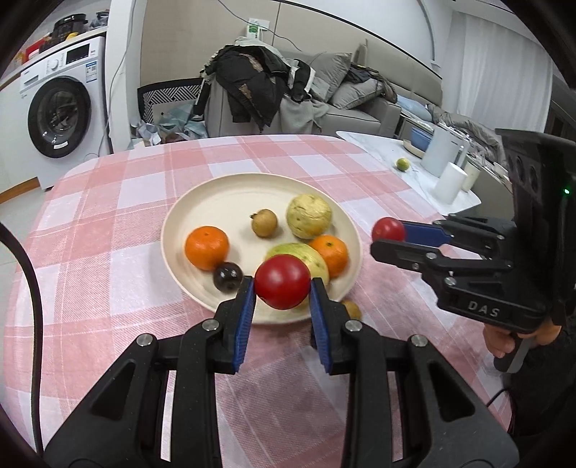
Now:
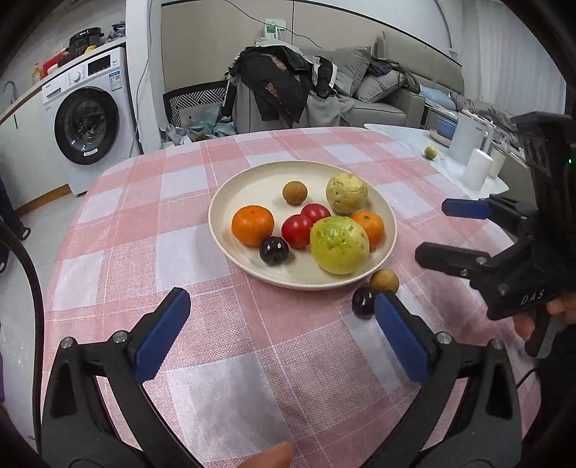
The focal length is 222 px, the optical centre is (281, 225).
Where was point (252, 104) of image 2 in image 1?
[224, 104]
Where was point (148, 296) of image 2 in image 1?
[102, 319]
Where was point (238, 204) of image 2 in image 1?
[194, 222]
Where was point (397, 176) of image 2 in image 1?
[366, 191]
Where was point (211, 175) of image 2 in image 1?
[171, 185]
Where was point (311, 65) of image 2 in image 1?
[289, 68]
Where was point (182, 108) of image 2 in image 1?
[155, 104]
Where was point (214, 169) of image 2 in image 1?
[174, 178]
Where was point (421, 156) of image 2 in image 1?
[393, 168]
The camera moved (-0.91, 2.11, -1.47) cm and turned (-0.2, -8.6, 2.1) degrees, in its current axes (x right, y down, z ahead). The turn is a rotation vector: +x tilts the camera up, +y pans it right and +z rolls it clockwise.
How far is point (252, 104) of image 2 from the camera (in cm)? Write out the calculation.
Same point in image 1: (224, 104)
Lens distortion: too large to triangulate
Depth ≈ 96.0 cm
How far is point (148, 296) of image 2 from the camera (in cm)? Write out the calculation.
Same point in image 1: (102, 319)
Lens distortion: too large to triangulate
Depth ≈ 16.7 cm
